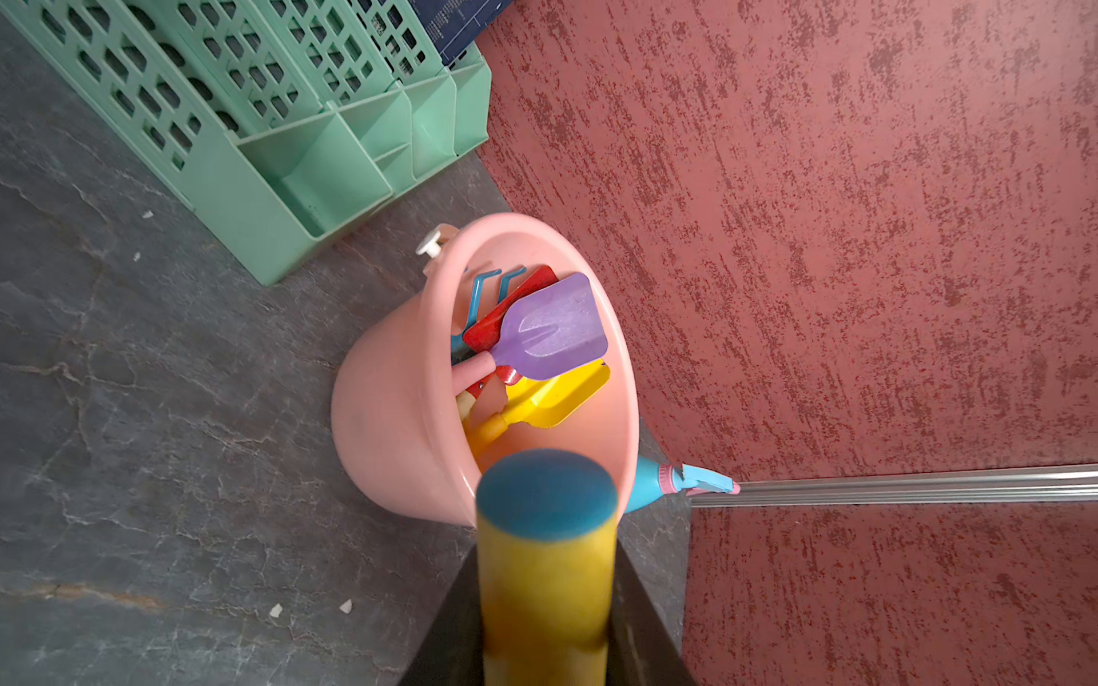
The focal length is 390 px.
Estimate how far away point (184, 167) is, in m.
0.248
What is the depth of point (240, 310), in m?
0.281
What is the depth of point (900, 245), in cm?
46.3
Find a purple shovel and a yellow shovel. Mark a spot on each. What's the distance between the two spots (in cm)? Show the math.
Purple shovel: at (551, 334), depth ≈ 32.8 cm
Yellow shovel: at (543, 403), depth ≈ 34.9 cm
Difference in the image plane ≈ 5.9 cm
Depth difference = 34.9 - 32.8 = 2.1 cm
Distance = √(difference in the image plane² + depth difference²) = √(5.9² + 2.1²) = 6.3 cm
